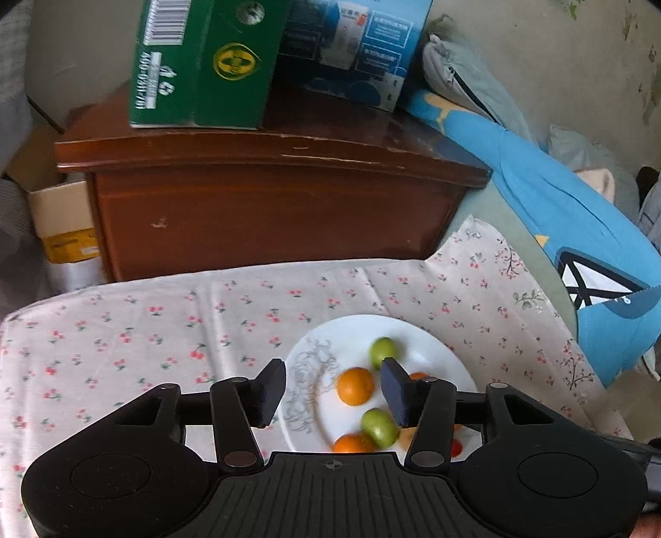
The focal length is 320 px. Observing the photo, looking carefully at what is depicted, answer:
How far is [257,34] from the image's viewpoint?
0.192m

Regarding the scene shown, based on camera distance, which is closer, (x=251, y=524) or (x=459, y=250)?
(x=251, y=524)

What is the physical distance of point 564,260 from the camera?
29.7cm

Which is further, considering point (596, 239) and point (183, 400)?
point (596, 239)

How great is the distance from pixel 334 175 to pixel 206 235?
0.486 ft

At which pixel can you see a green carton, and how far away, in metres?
[201, 65], 0.194 metres

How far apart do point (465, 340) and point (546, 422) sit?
1.090ft

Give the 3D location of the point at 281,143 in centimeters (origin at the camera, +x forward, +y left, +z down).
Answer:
(26.2, 4.3, -10.9)

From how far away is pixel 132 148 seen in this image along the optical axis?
8.30 inches

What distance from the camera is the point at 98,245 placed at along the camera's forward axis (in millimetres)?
274

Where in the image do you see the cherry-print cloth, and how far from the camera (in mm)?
(120, 335), 258 mm

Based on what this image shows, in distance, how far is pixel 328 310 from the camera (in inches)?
13.95

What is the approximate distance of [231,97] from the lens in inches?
8.72

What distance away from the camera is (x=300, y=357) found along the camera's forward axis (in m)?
0.284

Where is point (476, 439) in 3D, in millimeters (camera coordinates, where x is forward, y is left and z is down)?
(254, -142, 164)

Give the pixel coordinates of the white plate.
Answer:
(437, 356)

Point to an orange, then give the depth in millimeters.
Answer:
(355, 386), 257 millimeters

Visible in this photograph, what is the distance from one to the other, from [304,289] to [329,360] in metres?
0.099

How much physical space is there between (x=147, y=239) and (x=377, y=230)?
27.5 cm

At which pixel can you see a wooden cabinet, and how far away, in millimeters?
(270, 198), 315 millimeters

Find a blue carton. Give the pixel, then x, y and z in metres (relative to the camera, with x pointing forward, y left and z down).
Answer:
(355,48), at (0.423, -0.039, -0.355)

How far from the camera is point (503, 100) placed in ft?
1.345

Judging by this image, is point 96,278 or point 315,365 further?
point 96,278
